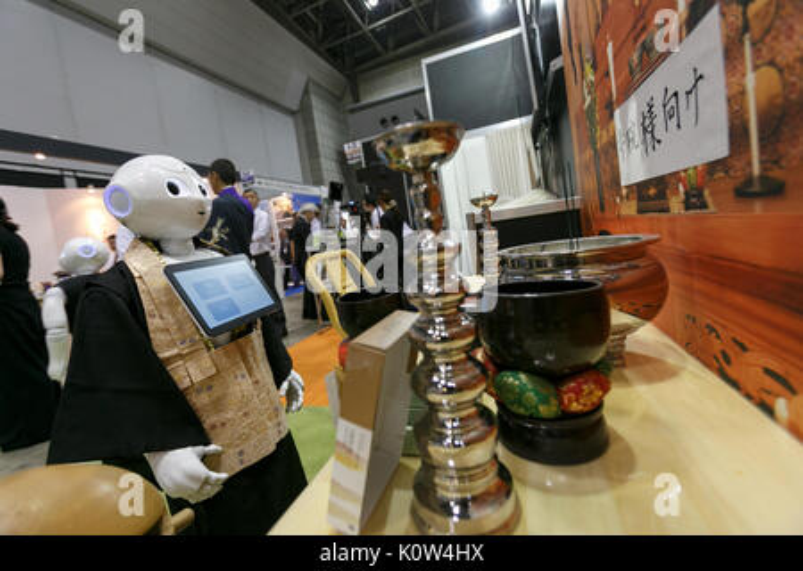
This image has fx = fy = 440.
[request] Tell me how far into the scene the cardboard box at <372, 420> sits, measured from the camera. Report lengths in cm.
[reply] 44 centimetres.
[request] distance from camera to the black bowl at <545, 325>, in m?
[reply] 0.51 metres.
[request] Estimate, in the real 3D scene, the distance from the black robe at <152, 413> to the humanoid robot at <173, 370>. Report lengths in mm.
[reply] 86 millimetres.
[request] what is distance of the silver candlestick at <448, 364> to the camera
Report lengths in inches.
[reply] 18 inches.
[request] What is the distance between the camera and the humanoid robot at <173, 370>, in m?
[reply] 0.86 metres.
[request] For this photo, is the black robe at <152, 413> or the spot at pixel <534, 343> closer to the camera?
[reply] The spot at pixel <534, 343>.
